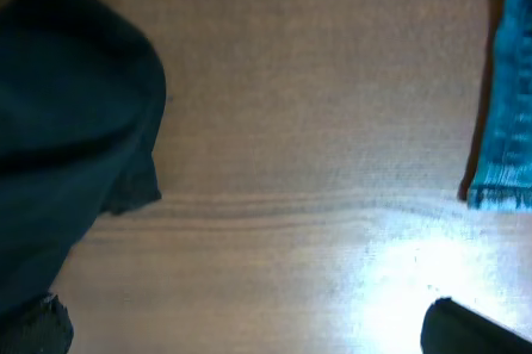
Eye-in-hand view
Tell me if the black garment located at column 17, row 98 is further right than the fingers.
nope

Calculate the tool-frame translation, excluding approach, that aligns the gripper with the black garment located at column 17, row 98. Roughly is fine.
left: 0.11 m; up: 0.03 m

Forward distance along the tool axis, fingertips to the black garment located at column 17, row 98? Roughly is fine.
0.11 m

